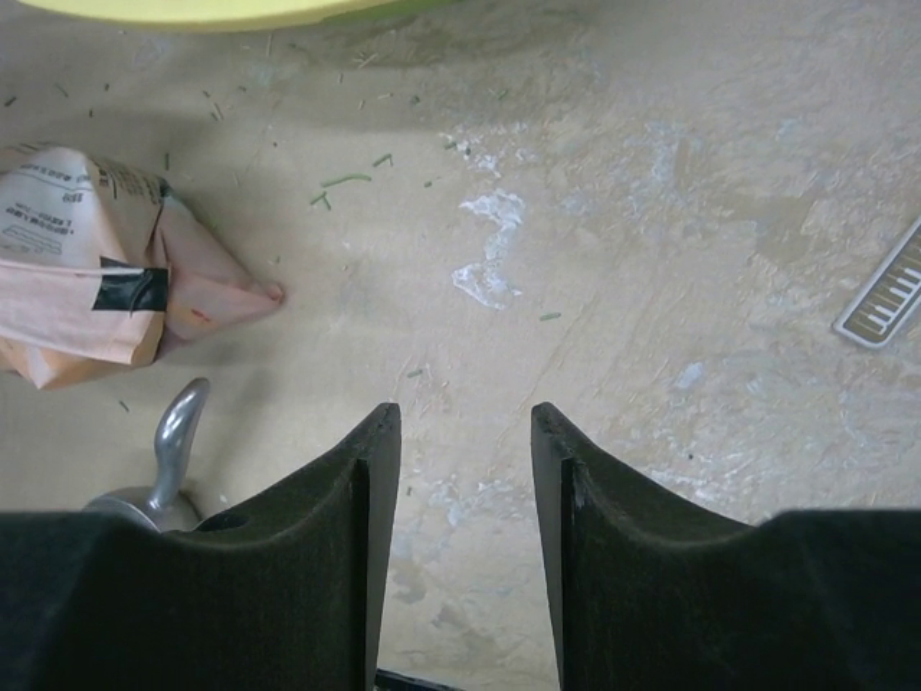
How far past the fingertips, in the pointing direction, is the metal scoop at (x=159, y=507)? 0.060 m
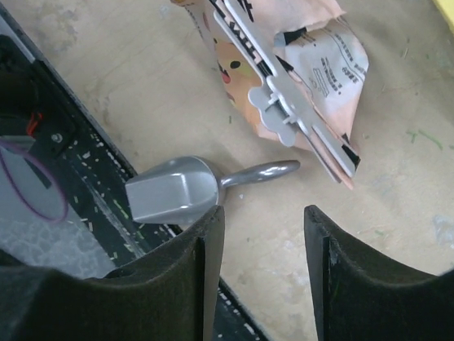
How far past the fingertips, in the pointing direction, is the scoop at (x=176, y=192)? 0.166 m
